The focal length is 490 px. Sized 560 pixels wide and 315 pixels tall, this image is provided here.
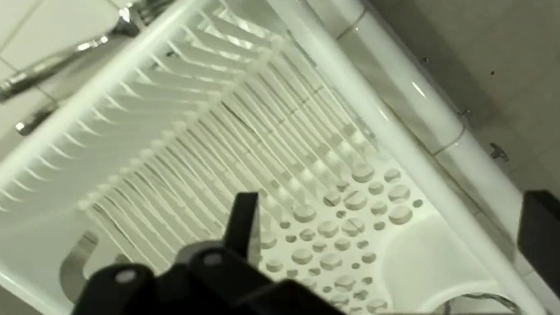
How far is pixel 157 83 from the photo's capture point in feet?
1.154

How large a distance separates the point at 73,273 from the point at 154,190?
10.7 centimetres

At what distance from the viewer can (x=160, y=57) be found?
0.324 m

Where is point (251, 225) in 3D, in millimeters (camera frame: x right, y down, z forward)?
(-8, 19, 135)

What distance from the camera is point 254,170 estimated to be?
19.37 inches

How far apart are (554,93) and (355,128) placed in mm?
1257

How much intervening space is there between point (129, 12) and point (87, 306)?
0.366 m

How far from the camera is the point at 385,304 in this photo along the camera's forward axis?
56.6 centimetres

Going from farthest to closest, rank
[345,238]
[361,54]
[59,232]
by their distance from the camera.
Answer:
1. [345,238]
2. [59,232]
3. [361,54]

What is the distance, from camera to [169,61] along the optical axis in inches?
13.10

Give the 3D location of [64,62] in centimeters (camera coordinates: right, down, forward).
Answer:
(-19.2, -8.5, 44.3)

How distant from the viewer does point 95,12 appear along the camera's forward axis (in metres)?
0.426

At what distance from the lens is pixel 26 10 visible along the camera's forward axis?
1.402 feet

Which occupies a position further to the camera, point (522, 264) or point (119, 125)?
point (522, 264)

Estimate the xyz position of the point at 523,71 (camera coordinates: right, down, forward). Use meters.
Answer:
(0.728, -0.256, 1.416)

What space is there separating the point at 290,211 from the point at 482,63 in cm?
113.2

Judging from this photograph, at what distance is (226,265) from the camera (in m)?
0.114

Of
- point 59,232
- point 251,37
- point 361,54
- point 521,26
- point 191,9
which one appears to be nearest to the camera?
point 191,9

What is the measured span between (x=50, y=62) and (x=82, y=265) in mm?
193

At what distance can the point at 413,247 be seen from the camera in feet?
1.623

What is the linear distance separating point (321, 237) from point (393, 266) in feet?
0.265

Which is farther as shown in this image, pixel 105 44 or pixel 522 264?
pixel 522 264

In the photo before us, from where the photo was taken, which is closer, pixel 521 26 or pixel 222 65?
pixel 222 65
